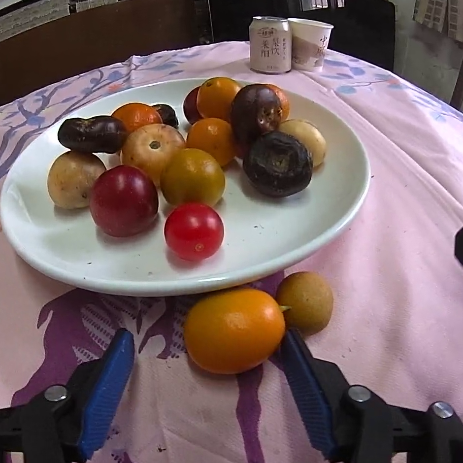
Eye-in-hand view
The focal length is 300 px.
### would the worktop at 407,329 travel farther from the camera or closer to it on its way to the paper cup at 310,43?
Farther

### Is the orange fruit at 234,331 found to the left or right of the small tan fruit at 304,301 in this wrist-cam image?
Left

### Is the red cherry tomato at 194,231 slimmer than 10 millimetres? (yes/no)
No

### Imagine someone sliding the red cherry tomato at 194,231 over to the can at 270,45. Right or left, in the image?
Right

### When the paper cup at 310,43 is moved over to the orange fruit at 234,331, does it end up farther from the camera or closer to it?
Closer

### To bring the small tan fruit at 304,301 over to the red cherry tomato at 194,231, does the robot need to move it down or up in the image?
Up

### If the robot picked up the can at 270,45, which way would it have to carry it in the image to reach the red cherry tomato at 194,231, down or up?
Down

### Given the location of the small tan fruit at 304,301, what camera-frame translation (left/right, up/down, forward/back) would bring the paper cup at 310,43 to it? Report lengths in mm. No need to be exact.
Left 116 millimetres / down 343 millimetres / back 231 millimetres

